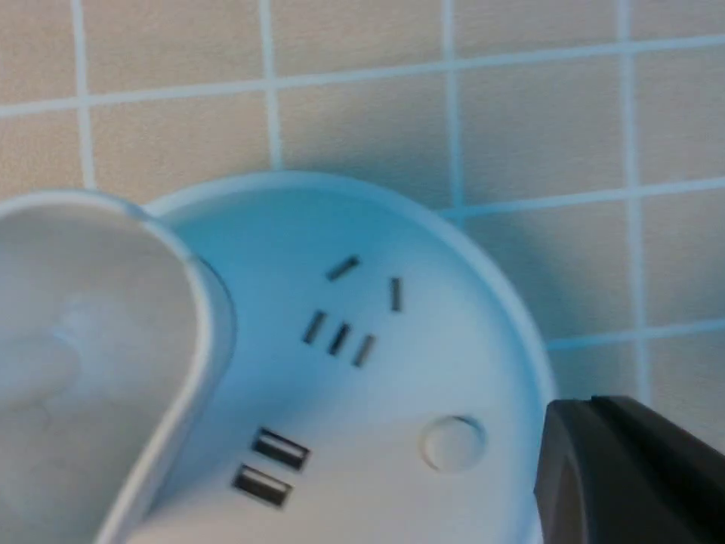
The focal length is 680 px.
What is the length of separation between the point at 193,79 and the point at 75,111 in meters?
0.03

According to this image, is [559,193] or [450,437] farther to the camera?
[559,193]

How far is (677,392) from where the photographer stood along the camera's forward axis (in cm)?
19.1

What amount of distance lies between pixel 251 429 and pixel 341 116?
0.275 ft

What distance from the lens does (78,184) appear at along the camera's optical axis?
17.4cm

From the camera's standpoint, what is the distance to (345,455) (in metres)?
0.15

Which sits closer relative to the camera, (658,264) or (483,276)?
(483,276)

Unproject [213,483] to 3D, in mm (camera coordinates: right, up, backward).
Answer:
(-32, -46, -147)

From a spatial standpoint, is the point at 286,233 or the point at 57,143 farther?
the point at 57,143

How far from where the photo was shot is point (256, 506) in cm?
14.8

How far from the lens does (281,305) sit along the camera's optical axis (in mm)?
148

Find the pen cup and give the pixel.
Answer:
(38,341)

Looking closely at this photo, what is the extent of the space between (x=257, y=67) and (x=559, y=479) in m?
0.12

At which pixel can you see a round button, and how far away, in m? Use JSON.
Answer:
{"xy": [451, 444], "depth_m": 0.152}

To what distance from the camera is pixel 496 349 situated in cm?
15.3

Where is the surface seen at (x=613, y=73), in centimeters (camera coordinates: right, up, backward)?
(6.7, 5.3, -18.6)

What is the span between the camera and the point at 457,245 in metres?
0.15

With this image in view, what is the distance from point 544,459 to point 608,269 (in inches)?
3.32

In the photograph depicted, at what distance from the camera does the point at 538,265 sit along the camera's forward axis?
0.608 feet
